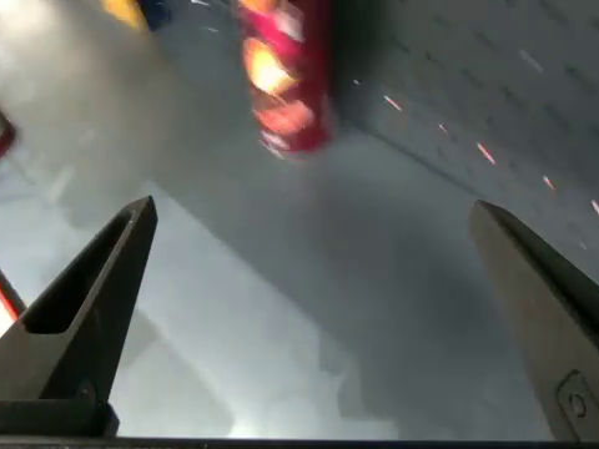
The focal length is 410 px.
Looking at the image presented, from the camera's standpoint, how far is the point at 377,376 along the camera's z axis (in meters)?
0.27

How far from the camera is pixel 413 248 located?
30.5 cm

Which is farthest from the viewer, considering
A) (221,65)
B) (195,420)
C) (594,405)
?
(221,65)

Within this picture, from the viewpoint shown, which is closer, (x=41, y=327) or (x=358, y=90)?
(x=41, y=327)

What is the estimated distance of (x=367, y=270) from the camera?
0.30 m

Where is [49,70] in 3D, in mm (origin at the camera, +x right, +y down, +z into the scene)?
(-241, -148, 384)

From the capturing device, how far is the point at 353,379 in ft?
0.87

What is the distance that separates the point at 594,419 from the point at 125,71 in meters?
0.42

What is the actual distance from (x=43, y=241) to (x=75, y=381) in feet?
0.86

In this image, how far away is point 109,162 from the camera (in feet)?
1.06

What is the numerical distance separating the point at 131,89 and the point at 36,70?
0.10 meters

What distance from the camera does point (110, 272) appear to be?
0.09 meters

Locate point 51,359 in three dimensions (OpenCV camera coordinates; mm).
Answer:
(-42, 23, 67)

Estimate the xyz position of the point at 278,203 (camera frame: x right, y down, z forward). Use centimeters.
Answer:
(-1.7, -1.6, 32.9)

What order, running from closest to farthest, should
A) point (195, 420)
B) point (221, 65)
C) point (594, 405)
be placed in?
point (594, 405)
point (195, 420)
point (221, 65)

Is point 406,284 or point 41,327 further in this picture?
point 406,284

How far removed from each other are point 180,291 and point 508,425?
0.742ft

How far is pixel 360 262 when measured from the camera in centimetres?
30.5

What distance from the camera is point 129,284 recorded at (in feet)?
0.32

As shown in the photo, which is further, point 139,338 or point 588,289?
point 139,338

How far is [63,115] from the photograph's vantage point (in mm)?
352

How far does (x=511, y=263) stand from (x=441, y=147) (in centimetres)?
22.7

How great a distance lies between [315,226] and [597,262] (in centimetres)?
19.2
